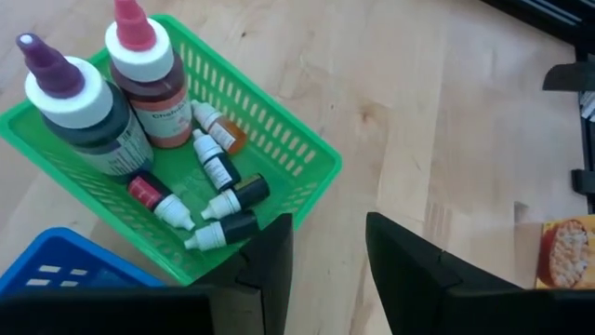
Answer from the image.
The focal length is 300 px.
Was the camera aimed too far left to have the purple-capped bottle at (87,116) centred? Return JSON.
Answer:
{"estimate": "no"}
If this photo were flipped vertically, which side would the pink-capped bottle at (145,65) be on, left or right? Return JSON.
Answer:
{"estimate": "left"}
